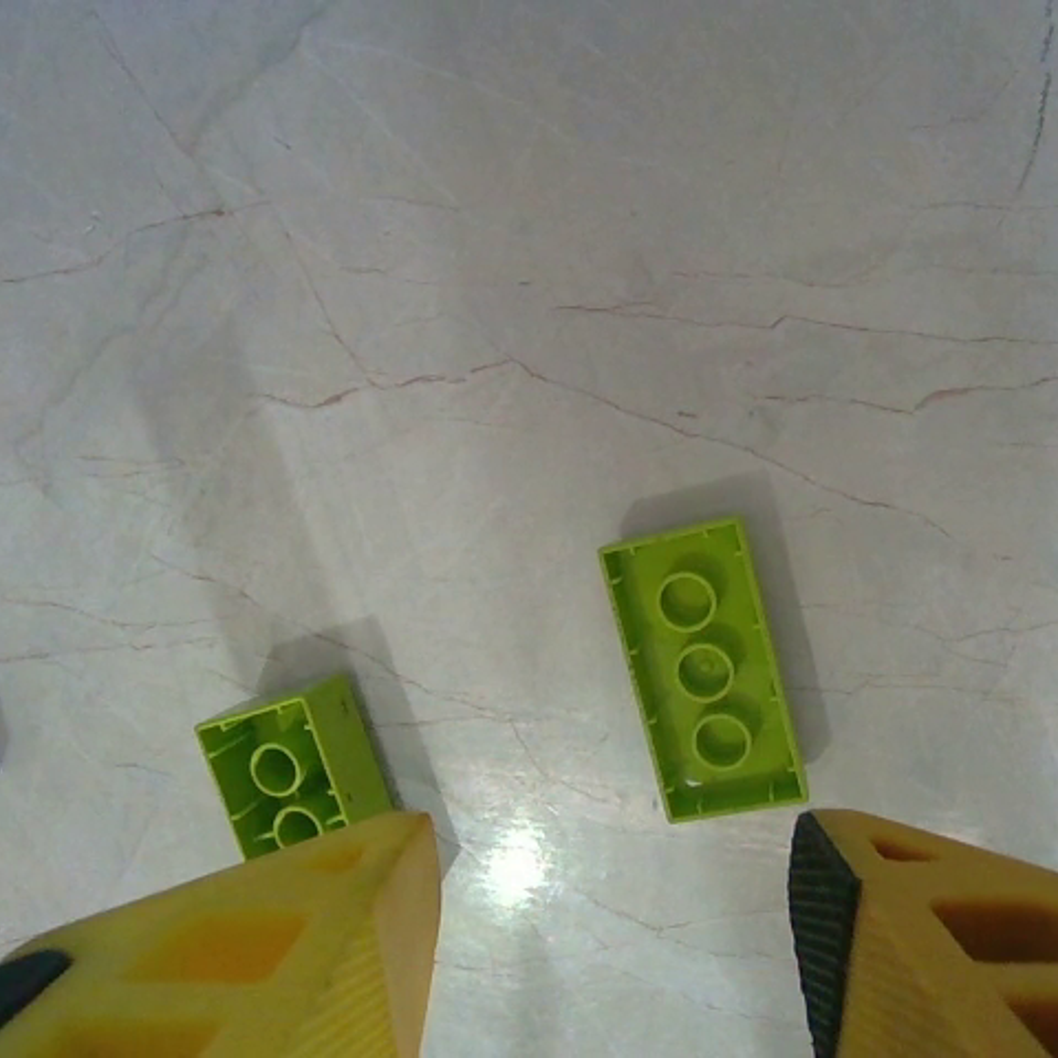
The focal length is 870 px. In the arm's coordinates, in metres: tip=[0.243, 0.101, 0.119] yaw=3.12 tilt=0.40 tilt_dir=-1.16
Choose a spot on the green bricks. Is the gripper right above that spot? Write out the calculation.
Green bricks: pixel (702, 662)
Spot straight below the gripper: (694, 650)
Error right in the image ≈ 0.001 m
Error up in the image ≈ -0.003 m
Image right, in the arm's axes = (cos(yaw), sin(yaw)) = (cos(3.12), sin(3.12)) = (-1.000, 0.022)
Image up, in the arm's axes = (-sin(yaw), cos(yaw)) = (-0.022, -1.000)
Move = error right * image right + error up * image up = 0.001 * (-1.000, 0.022) + (-0.003) * (-0.022, -1.000) = (-0.001, 0.003) m
Target = tip + move = (0.243, 0.101) + (-0.001, 0.003) = (0.242, 0.104) m
Distance to move = sqrt((-0.001)^2 + 0.003^2) = 0.003 m
Lined up (within 0.02 m)? 0.003 < 0.02, so yes
